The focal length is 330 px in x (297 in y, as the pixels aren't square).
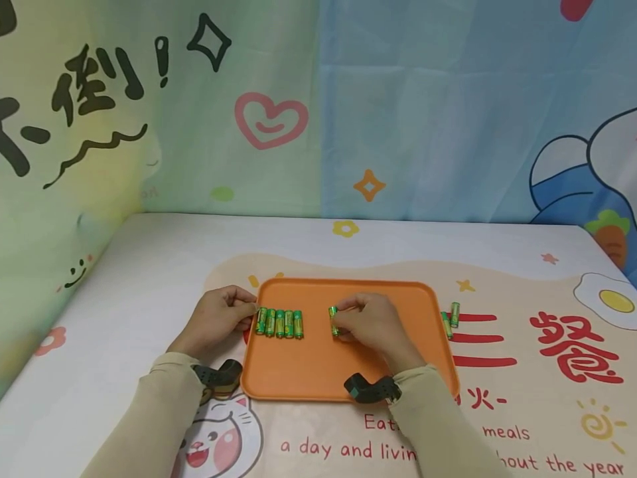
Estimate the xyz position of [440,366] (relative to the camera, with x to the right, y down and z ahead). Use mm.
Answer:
(176, 205, 466)

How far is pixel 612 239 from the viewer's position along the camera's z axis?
654 millimetres

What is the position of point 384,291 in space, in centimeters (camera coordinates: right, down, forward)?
(11.4, 10.0, 56.1)

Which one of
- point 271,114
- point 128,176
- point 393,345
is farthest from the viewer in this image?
point 128,176

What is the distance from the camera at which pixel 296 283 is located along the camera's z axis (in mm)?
577

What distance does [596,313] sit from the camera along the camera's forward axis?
0.547 meters

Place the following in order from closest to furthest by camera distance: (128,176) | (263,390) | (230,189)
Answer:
(263,390), (128,176), (230,189)

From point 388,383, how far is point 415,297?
189mm

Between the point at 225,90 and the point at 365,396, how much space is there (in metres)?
0.543

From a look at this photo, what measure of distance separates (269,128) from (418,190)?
0.317 m

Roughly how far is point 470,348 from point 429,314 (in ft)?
0.260

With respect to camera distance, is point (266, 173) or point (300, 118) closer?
point (300, 118)

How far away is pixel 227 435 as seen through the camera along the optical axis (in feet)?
1.354

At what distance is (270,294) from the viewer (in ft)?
1.832

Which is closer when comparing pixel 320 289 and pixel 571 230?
pixel 320 289

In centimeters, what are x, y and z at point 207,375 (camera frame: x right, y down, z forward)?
(-14.1, 19.2, 42.0)

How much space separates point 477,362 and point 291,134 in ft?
1.662

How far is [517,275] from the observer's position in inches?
23.72

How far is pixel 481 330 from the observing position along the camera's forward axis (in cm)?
52.0

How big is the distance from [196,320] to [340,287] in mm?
239

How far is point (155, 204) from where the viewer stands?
71.2 cm

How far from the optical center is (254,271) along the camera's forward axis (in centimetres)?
60.8
